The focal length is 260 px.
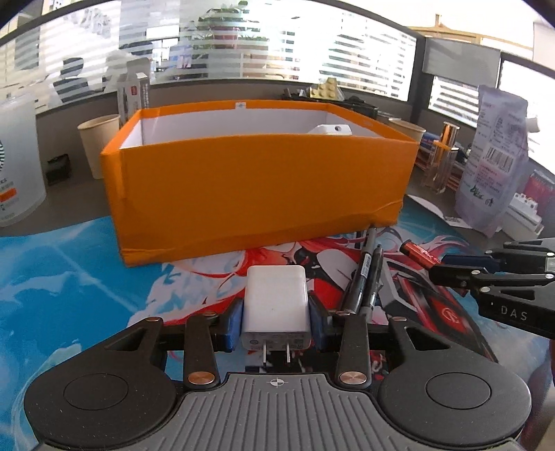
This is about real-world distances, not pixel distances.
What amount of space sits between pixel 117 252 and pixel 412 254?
27.7 centimetres

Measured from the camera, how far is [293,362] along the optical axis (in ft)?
0.492

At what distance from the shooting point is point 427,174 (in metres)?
0.398

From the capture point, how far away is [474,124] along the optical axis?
1.471 feet

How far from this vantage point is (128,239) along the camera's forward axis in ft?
0.596

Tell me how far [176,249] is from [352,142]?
0.560 feet

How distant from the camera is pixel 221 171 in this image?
176mm

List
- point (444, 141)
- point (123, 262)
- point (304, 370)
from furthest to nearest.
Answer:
point (444, 141)
point (123, 262)
point (304, 370)

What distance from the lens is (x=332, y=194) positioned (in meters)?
0.222

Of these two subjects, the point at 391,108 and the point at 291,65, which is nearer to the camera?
the point at 291,65

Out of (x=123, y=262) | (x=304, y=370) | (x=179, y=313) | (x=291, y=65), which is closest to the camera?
(x=304, y=370)

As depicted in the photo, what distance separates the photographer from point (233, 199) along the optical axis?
193mm

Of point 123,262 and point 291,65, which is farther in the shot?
point 291,65

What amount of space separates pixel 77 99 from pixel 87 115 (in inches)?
1.79

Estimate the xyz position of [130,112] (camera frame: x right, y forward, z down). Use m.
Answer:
(-0.257, 0.355, -0.219)

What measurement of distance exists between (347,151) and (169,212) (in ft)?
0.490

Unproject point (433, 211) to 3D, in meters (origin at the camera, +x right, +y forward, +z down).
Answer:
(0.223, 0.326, -0.040)

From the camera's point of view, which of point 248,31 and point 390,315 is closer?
point 390,315

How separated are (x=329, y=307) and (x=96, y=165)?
39.3 centimetres

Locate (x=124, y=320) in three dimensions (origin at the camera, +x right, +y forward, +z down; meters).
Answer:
(-0.113, 0.158, 0.059)

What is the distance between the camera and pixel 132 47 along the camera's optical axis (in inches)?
12.63

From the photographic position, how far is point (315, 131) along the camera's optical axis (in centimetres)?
24.7

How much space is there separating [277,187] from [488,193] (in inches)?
12.15
